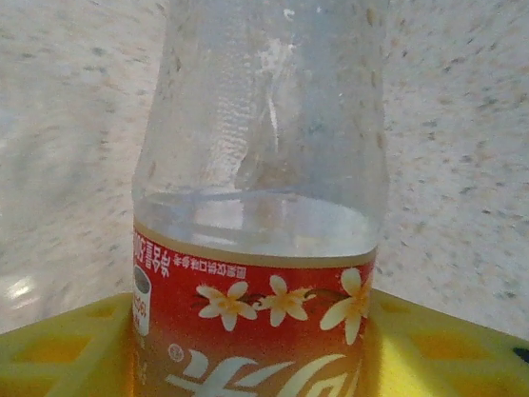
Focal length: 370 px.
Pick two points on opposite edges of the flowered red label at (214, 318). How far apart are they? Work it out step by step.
True size ≈ 4.5 cm
Edges: (133, 309), (362, 335)
Size in the image = √((362 − 133)² + (335 − 309)²) = 230 px
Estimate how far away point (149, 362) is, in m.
0.070
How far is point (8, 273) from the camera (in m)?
0.188
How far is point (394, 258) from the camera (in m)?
0.155
